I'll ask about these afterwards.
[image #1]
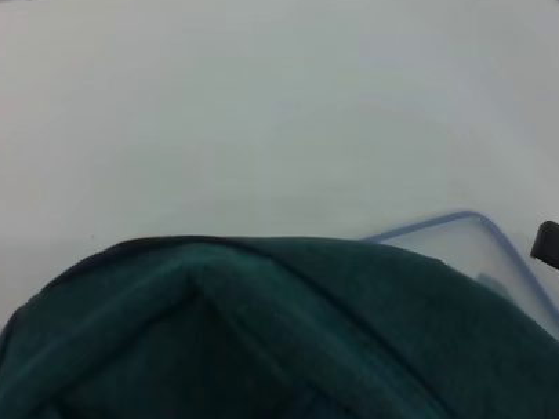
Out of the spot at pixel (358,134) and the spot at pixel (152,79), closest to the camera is the spot at pixel (152,79).
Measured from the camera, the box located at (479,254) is 51.6 cm away.
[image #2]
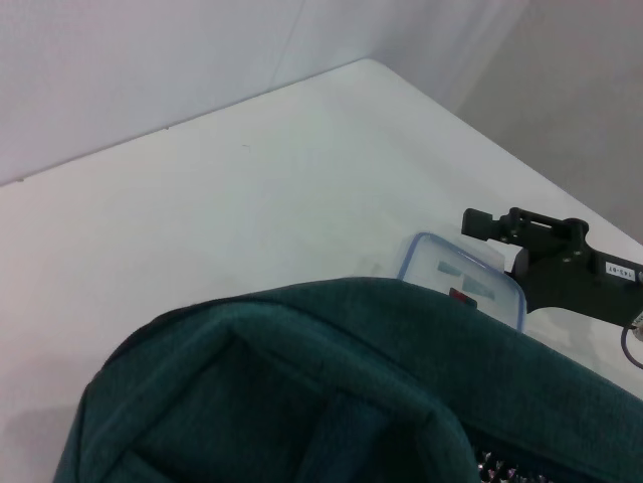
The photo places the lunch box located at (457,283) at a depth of 52.1 cm.
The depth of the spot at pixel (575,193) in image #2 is 165.3 cm.
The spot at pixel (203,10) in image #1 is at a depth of 50.9 cm.
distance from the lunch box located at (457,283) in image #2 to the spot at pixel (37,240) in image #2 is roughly 32.7 cm
